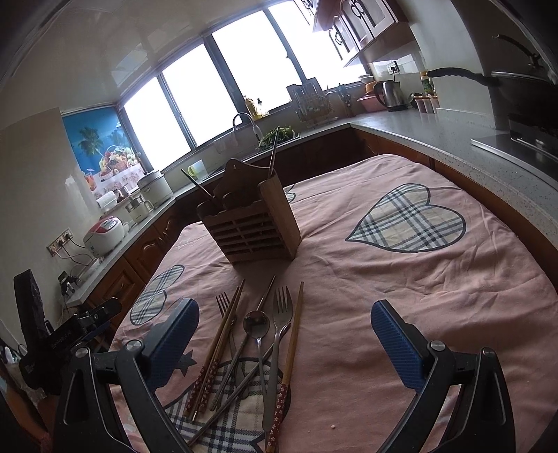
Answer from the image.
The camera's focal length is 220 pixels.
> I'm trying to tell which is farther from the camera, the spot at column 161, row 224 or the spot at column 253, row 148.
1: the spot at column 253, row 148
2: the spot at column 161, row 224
1
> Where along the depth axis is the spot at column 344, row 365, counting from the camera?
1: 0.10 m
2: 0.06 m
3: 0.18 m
3
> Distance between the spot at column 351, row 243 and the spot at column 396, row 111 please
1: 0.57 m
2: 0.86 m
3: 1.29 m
3
